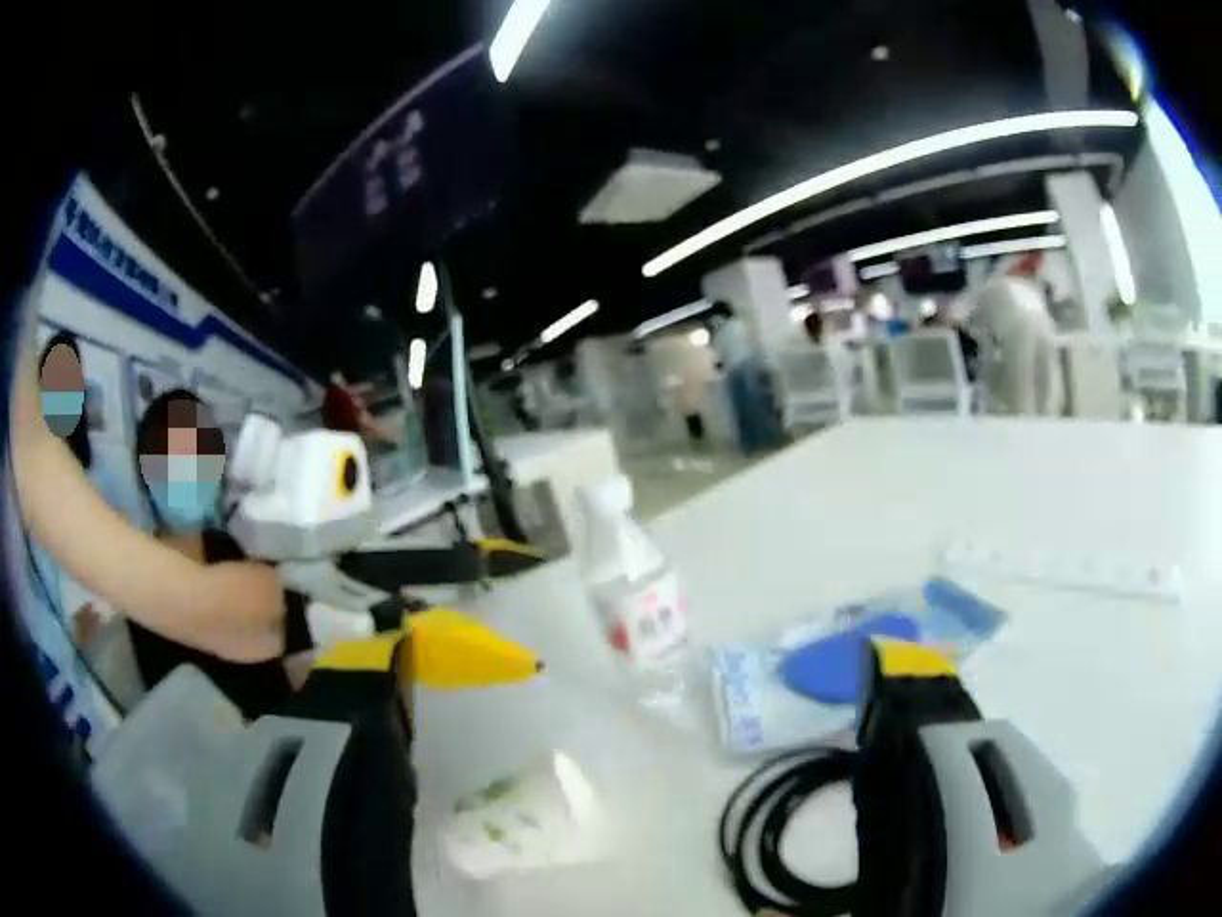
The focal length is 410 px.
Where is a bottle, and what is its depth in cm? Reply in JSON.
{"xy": [634, 591], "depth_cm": 23.2}
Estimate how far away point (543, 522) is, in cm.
214.5
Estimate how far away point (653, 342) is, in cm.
494.5
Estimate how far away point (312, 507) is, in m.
0.15
